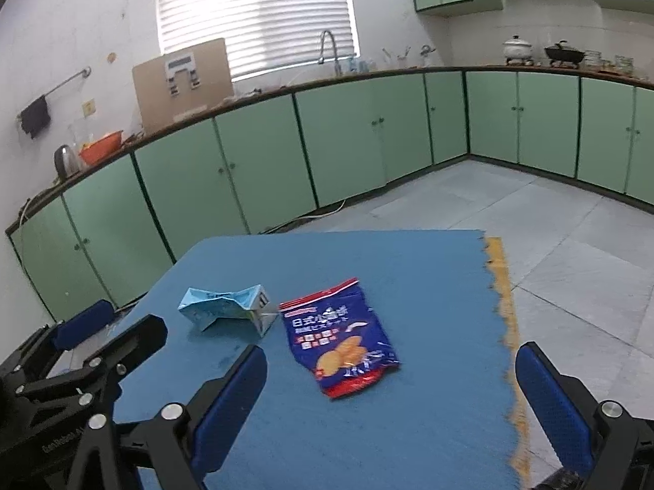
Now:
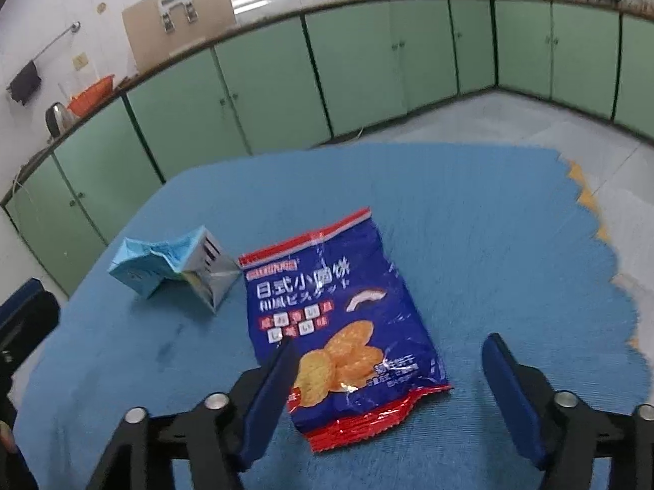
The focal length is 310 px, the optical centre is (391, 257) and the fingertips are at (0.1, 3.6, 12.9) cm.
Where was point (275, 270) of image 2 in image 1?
[303, 312]
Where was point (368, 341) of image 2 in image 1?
[358, 344]
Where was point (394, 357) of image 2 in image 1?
[372, 351]
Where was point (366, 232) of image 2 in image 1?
[355, 291]
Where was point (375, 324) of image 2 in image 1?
[361, 336]
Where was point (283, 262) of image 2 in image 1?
[307, 307]
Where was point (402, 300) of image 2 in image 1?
[376, 326]
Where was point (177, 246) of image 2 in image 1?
[239, 295]
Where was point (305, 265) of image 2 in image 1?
[321, 309]
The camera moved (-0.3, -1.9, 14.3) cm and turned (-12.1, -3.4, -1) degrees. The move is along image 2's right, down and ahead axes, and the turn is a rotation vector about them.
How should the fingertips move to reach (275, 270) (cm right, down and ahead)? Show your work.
Same point in image 1: (303, 312)
Lens distortion: small
With the camera's turn undone = (303, 312) rotated by (12.1, 3.4, 1) degrees = (323, 244)
Disparity in x = 323 - 275 = 48 px
Pixels from centre = 323 - 391 = -68 px
Depth = (focal length * move right - pixels from centre * move ahead) / disparity = (310 * (-0.3) - (-68) * 14.3) / 48 = (-93 - (-972.4)) / 48 = 879.4 / 48 = 18.3 cm
Right of the camera: about -7.2 cm
Down from the camera: about 0.8 cm
Offset = (right, down, depth) - fingertips = (-7.2, 0.8, 18.3) - (0.1, 3.6, 12.9) = (-7.3, -2.8, 5.4) cm
Would closing now pinch that exact spot? no
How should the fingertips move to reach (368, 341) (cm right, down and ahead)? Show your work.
Same point in image 1: (358, 344)
Lens distortion: small
With the camera's turn undone = (358, 344) rotated by (12.1, 3.4, 1) degrees = (377, 276)
Disparity in y = 276 - 341 = -65 px
Pixels from centre = 276 - 257 = 19 px
Depth = (focal length * move down - pixels from centre * move ahead) / disparity = (310 * (-1.9) - 19 * 14.3) / (-65) = (-589 - 271.7) / (-65) = -860.7 / (-65) = 13.2 cm
Right of the camera = (x - centre x) * depth / focal length = (368 - 391) * 13.2 / 310 = -1.0 cm
Down from the camera = (y - centre y) * depth / focal length = (341 - 257) * 13.2 / 310 = 3.6 cm
Offset = (right, down, depth) - fingertips = (-1.0, 3.6, 13.2) - (0.1, 3.6, 12.9) = (-1.1, 0.0, 0.3) cm
Would closing now pinch that exact spot? yes
